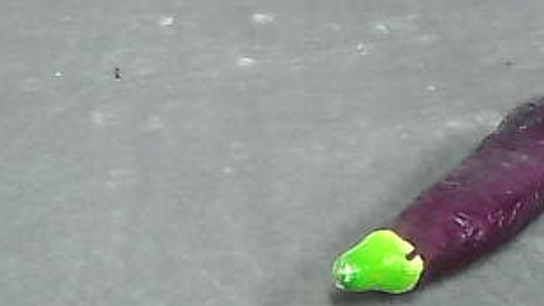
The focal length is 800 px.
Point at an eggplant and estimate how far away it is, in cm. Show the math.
Location: (486, 192)
Opposite edges: (445, 178), (501, 244)
Size in the image = √((501 - 445)² + (244 - 178)²) = 87 px
True size ≈ 3.5 cm
Distance = focal length × true size / size in the image = 800 × 3.5 / 87 = 32.2 cm
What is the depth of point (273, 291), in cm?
30.8
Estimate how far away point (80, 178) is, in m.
0.37
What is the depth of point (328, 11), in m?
0.54
